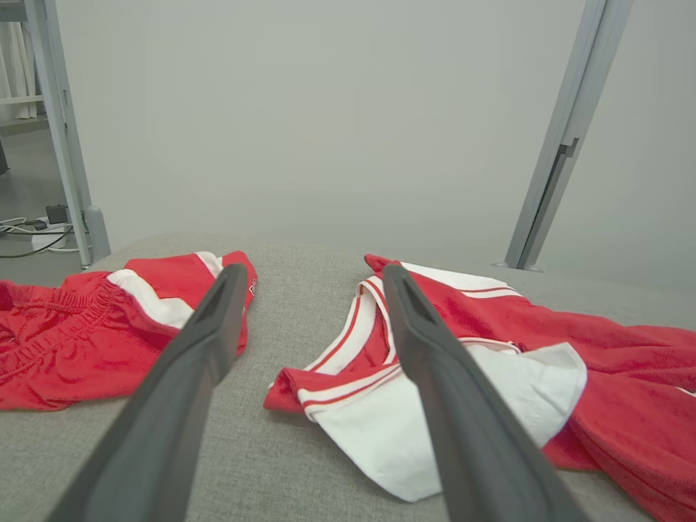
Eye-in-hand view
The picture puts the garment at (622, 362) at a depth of eleven inches.
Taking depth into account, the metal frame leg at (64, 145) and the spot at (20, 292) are thirty-one inches apart.
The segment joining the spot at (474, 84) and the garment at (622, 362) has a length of twenty inches.
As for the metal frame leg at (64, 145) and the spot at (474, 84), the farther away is the metal frame leg at (64, 145).
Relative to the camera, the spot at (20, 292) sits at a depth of ten inches.
